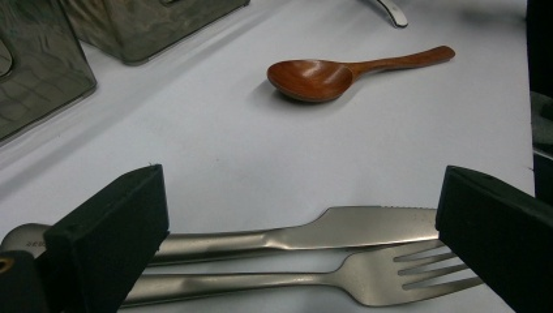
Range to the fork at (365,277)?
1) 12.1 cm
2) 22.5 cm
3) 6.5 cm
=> 1
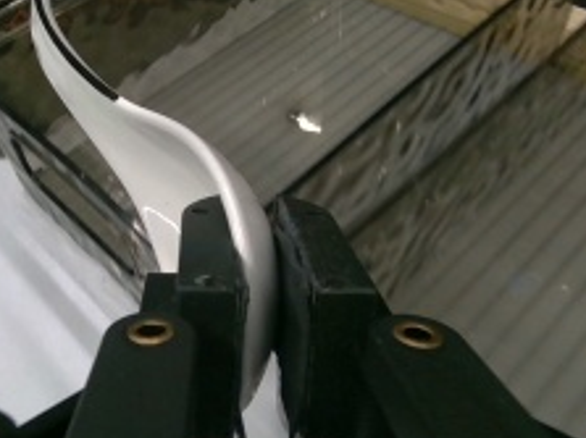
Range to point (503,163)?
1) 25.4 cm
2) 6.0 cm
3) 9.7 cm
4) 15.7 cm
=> 1
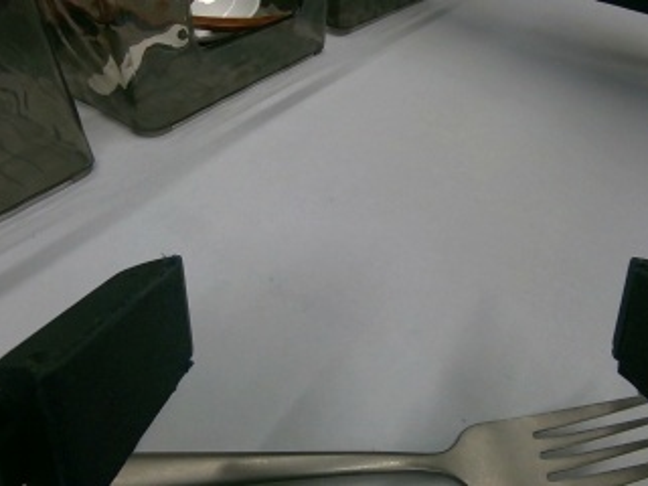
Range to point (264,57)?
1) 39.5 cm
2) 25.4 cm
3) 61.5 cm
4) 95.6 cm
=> 2
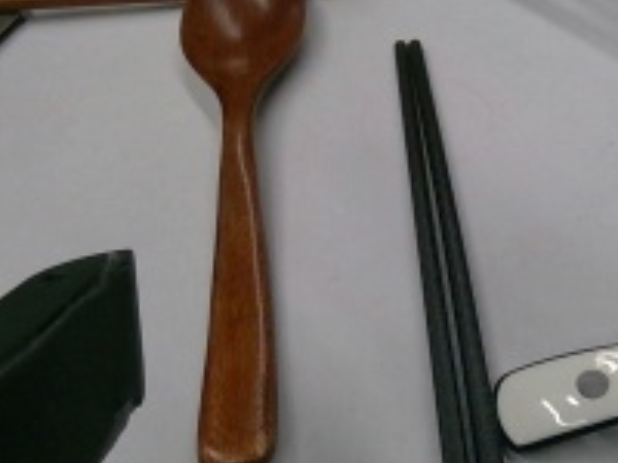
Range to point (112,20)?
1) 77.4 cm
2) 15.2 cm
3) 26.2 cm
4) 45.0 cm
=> 3
